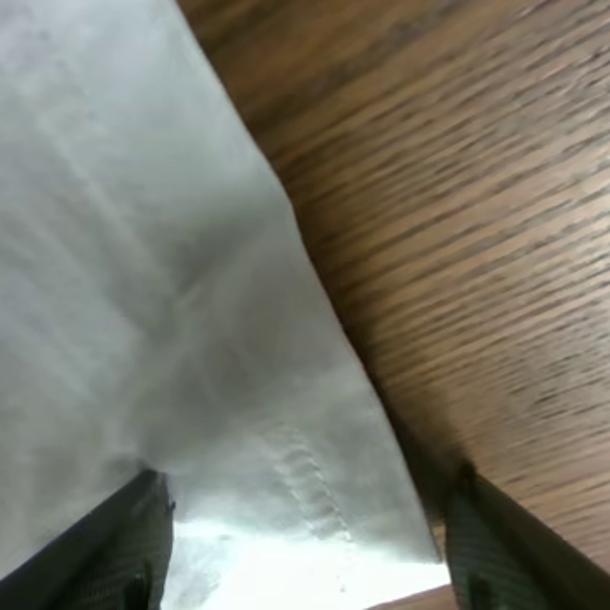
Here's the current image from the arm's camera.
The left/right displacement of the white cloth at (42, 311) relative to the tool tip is 38 millimeters left.
